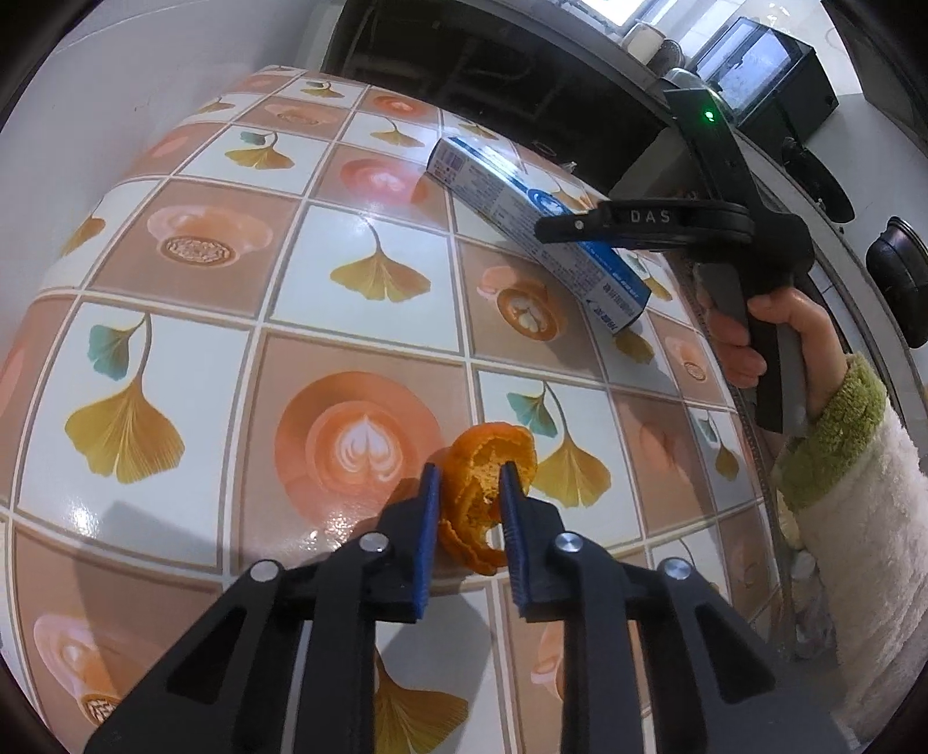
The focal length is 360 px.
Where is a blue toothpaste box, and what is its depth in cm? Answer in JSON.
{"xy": [478, 176], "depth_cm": 23.5}
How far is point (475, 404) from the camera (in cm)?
16.4
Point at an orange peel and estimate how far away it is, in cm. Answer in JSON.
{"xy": [471, 464], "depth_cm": 11.9}
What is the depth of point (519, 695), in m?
0.104
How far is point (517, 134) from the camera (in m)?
1.071
